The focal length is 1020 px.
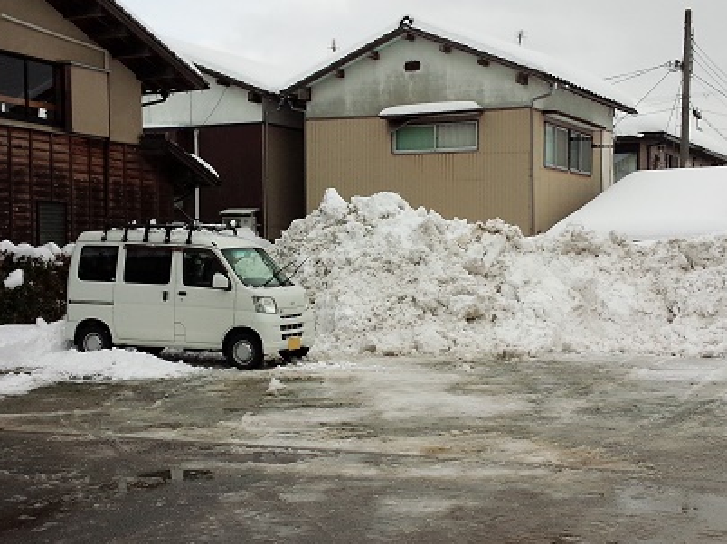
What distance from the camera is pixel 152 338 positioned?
1586 centimetres

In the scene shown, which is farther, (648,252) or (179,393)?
(648,252)

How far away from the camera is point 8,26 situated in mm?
20071

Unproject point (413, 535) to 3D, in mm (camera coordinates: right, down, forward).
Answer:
(311, 1651, 6367)

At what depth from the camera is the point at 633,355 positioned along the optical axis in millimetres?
17256

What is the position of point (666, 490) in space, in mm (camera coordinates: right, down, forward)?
(2252, 1627, 7550)

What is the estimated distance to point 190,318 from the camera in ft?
51.0

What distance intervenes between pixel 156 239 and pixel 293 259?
541cm

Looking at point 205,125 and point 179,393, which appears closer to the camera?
point 179,393

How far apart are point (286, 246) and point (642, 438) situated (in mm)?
12751

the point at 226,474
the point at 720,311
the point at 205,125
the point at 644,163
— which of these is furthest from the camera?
the point at 644,163

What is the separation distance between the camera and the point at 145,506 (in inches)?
281

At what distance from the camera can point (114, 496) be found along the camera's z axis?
747 centimetres

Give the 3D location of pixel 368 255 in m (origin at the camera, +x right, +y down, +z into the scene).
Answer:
(0.09, -0.32, 20.04)

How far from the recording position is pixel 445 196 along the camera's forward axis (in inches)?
1052

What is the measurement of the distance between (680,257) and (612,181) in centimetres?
1254

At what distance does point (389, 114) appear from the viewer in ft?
86.8

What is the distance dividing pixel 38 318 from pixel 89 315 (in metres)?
1.97

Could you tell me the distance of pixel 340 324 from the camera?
18605 mm

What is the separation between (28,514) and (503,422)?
17.0ft

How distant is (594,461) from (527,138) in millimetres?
18103

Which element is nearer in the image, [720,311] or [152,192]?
[720,311]

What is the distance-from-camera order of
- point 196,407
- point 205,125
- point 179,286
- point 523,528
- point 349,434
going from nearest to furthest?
point 523,528 → point 349,434 → point 196,407 → point 179,286 → point 205,125
